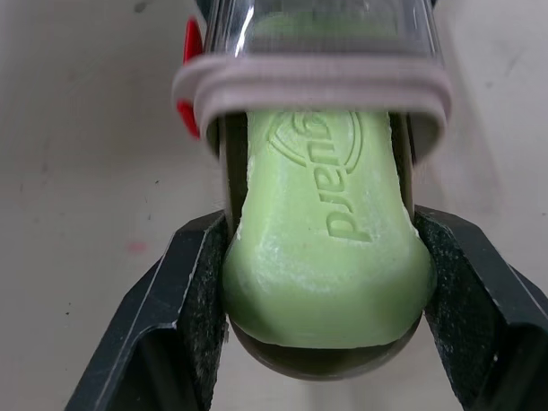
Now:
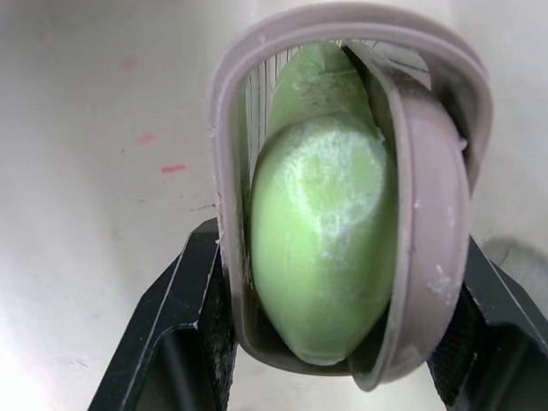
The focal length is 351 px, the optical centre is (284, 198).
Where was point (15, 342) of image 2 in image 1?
out of view
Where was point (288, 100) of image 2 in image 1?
moved
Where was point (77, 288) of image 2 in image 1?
out of view
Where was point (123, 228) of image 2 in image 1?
out of view
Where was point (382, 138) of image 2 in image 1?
moved
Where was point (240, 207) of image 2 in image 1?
moved
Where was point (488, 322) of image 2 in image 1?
on the gripper
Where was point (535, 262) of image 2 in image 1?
out of view
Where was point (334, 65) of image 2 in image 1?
moved
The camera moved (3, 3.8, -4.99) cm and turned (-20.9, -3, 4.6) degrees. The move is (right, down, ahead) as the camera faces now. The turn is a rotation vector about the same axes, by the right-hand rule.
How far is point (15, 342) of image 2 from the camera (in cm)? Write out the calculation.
In image 1: out of view, so can't triangulate
Estimated depth ≈ 17.1 cm
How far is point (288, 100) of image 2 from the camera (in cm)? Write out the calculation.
In image 1: it moved, so can't triangulate
Estimated depth ≈ 7.0 cm
